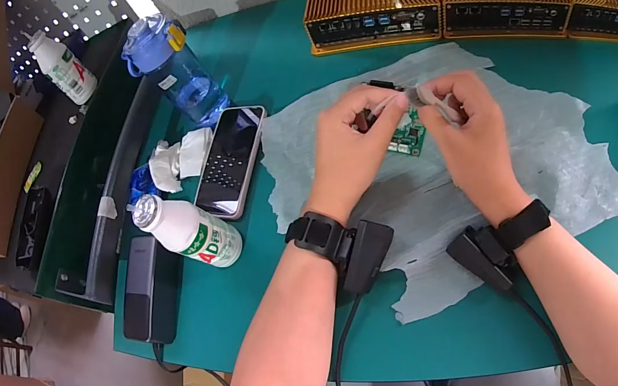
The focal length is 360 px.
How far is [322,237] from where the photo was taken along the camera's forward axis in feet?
1.067

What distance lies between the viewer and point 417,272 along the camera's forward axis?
32.9 cm

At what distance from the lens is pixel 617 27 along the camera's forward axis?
0.330 metres

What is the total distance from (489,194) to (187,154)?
389 millimetres

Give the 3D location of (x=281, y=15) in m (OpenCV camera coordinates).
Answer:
(-0.060, -0.306, 0.569)

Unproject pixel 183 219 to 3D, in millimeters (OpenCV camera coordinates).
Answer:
(-119, 23, 320)

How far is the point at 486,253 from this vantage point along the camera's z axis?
282mm

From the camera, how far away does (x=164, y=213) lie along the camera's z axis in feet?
0.989

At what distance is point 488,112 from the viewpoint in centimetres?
27.8

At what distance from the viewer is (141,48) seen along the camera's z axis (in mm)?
368

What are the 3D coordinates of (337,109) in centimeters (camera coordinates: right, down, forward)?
(2.5, -7.9, 33.0)

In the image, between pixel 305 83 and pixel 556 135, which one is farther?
pixel 305 83

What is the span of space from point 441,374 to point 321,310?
0.430ft

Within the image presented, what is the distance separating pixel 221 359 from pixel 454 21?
0.526 m

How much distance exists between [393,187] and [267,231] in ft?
0.488

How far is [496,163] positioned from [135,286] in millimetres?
419

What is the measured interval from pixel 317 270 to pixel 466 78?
0.743 feet

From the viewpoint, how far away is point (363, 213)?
1.232 feet

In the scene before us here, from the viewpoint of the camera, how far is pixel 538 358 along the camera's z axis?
26.0cm

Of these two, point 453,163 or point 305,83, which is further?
point 305,83
